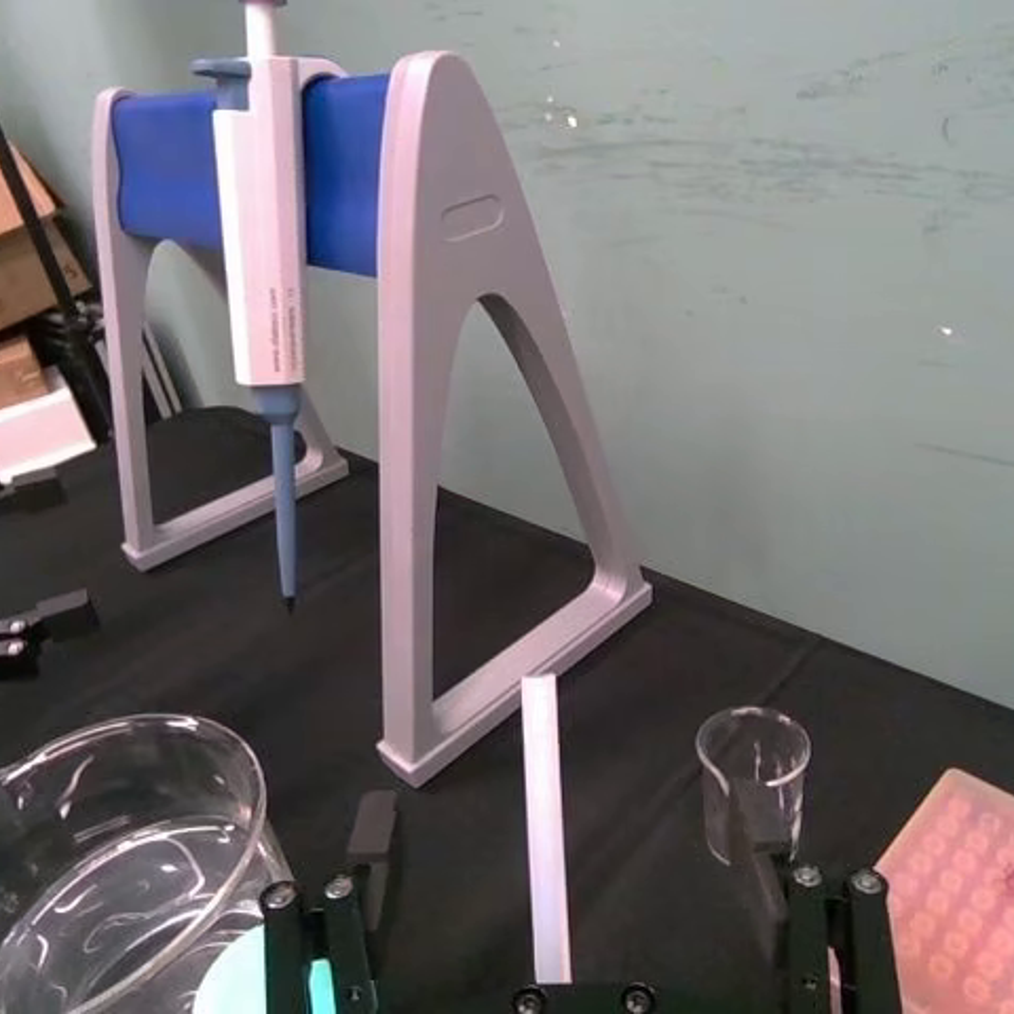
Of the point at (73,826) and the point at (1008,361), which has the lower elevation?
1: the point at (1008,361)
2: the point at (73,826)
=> 1
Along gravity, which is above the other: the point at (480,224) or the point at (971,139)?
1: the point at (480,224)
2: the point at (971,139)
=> 1
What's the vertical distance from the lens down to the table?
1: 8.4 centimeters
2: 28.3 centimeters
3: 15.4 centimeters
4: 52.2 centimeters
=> 2
